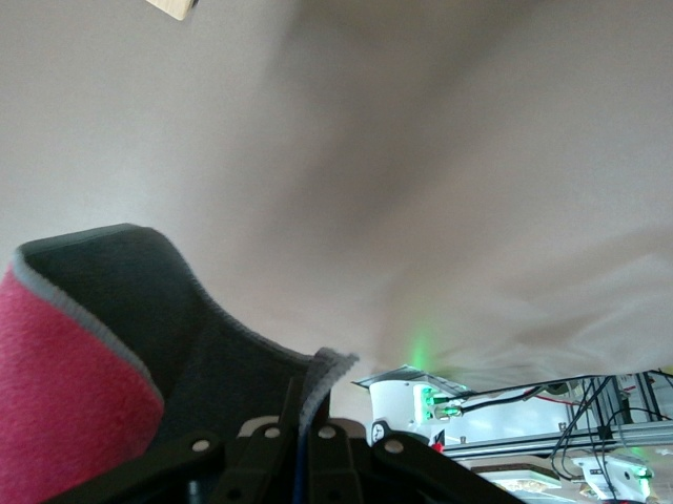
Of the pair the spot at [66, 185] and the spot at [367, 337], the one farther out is the spot at [367, 337].
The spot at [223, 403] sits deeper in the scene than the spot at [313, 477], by 8.0 centimetres.
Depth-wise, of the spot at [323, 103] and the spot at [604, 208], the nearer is the spot at [323, 103].
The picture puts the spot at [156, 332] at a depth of 19.1 centimetres.
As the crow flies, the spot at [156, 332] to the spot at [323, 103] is 24.8 centimetres.
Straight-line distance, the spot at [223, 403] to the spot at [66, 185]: 45.3 centimetres.
